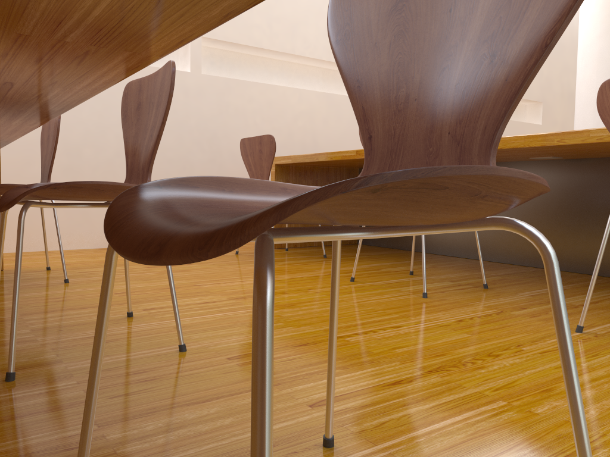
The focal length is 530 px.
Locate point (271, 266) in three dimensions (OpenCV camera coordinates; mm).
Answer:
(-19, 22, 302)

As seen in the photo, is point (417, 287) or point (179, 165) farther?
point (179, 165)

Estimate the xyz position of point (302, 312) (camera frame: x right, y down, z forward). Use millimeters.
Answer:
(-7, 265, 1672)

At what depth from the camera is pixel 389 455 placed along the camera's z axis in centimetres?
77

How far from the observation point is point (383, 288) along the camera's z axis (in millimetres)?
2097

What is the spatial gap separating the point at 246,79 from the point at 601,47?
2.54 metres

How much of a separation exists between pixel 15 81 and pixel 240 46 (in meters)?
3.29

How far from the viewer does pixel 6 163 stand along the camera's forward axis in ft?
10.1

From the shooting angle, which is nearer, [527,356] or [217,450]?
[217,450]

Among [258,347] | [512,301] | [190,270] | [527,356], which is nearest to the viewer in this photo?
[258,347]

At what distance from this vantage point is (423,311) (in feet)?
5.59

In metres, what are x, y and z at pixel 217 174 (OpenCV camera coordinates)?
(-0.64, -0.40, 3.87)

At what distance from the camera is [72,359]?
118cm

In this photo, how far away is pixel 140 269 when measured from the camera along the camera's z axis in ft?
8.26

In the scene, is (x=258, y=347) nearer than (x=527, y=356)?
Yes

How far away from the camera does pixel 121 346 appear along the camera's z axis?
4.22ft

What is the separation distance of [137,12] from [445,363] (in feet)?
3.16

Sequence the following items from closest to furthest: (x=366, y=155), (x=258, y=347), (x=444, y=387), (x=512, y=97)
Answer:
(x=258, y=347)
(x=512, y=97)
(x=366, y=155)
(x=444, y=387)

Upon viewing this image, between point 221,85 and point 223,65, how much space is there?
0.32 metres

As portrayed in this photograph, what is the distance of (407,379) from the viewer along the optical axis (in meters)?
1.08

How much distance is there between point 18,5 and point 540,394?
1026mm

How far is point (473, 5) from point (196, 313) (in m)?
1.30

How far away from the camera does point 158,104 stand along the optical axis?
1293mm
